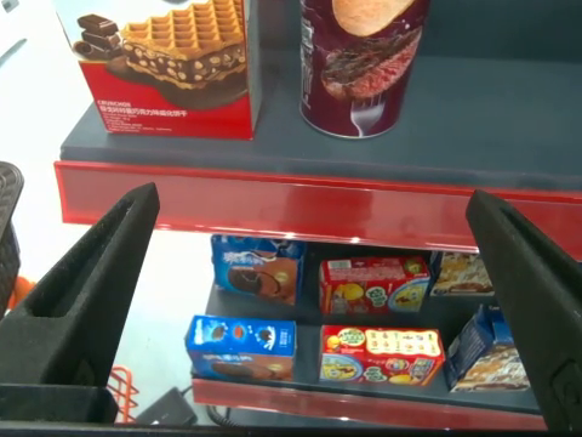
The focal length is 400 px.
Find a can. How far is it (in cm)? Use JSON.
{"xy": [360, 38], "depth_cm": 19.7}
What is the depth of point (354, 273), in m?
0.541
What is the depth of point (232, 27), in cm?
19.4
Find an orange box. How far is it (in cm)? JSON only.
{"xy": [393, 356], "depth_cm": 46.8}
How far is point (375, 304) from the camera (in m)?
0.563
